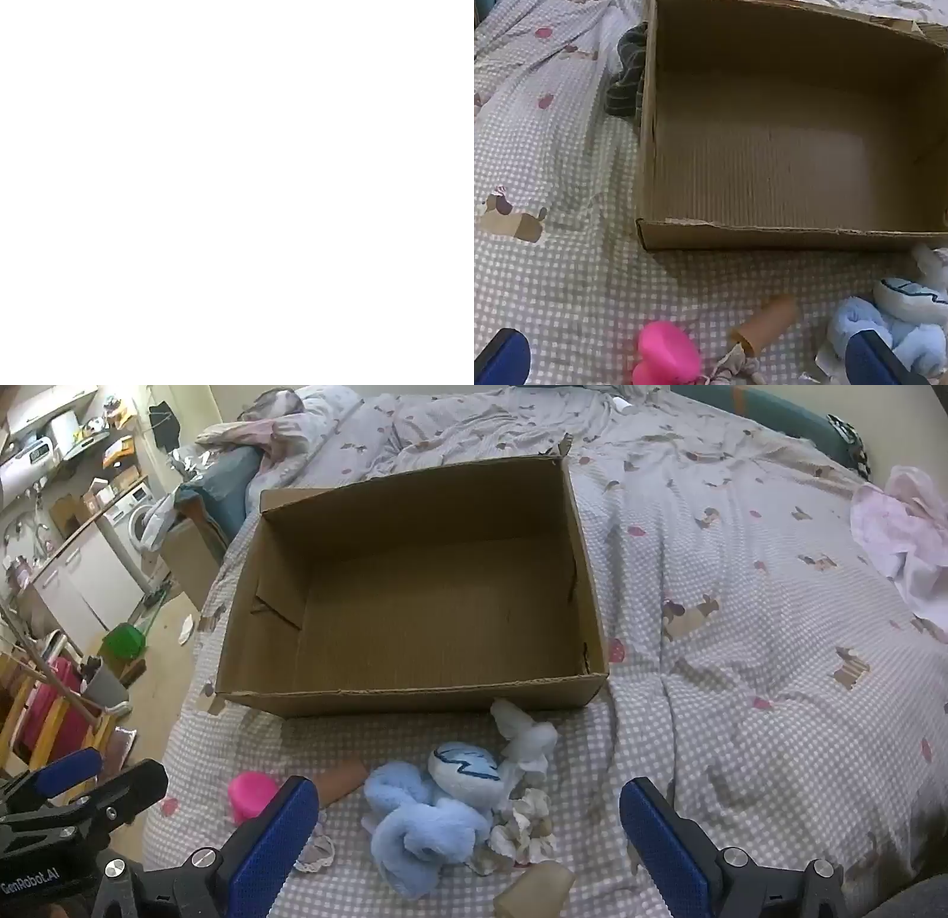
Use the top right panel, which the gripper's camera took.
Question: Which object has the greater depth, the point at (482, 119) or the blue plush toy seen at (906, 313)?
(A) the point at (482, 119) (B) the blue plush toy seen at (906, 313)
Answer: (A)

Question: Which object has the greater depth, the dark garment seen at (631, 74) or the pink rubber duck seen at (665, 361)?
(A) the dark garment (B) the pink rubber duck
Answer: (A)

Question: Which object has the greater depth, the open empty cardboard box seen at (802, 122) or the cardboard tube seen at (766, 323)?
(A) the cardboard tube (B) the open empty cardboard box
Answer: (B)

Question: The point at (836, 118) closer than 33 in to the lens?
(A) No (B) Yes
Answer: (B)

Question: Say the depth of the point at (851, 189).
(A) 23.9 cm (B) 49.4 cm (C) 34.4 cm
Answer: (C)

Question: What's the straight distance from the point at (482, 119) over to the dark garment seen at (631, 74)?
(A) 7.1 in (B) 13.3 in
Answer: (A)

